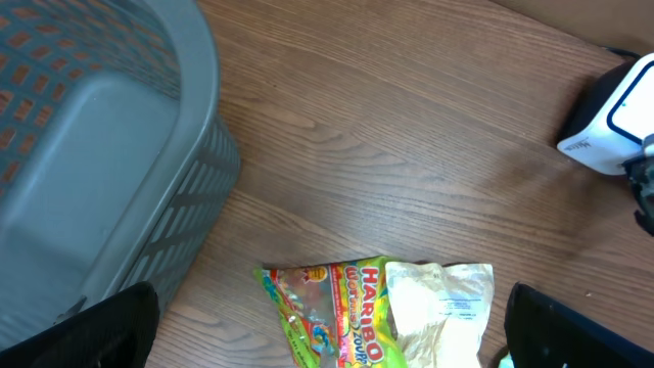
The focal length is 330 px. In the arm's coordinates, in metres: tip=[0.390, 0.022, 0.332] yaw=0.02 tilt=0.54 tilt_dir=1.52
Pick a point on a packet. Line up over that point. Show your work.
Packet: at (330, 296)
Spot straight below the gripper: (316, 231)
Offset right in the image ≈ 0.017 m
Offset up in the image ≈ -0.073 m
Image right, in the arm's axes = (cos(yaw), sin(yaw)) = (cos(0.02), sin(0.02)) = (1.000, 0.020)
Image up, in the arm's axes = (-sin(yaw), cos(yaw)) = (-0.020, 1.000)
Move = offset right × image right + offset up × image up = 0.017 × (1.000, 0.020) + (-0.073) × (-0.020, 1.000) = (0.018, -0.073) m
Target = tip + move = (0.390, 0.022) + (0.018, -0.073) = (0.408, -0.051) m
Length of the move = √(0.018² + (-0.073)²) = 0.075 m
Lined up to begin with (within 0.02 m)? 0.075 ≥ 0.02, so no
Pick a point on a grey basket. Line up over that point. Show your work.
Grey basket: at (119, 154)
Spot straight below the gripper: (316, 231)
Offset right in the image ≈ -0.262 m
Offset up in the image ≈ 0.097 m
Image right, in the arm's axes = (cos(yaw), sin(yaw)) = (cos(0.02), sin(0.02)) = (1.000, 0.020)
Image up, in the arm's axes = (-sin(yaw), cos(yaw)) = (-0.020, 1.000)
Move = offset right × image right + offset up × image up = -0.262 × (1.000, 0.020) + 0.097 × (-0.020, 1.000) = (-0.264, 0.092) m
Target = tip + move = (0.390, 0.022) + (-0.264, 0.092) = (0.126, 0.114) m
Length of the move = √((-0.264)² + 0.092²) = 0.280 m
Lined up to begin with (within 0.02 m)? 0.280 ≥ 0.02, so no
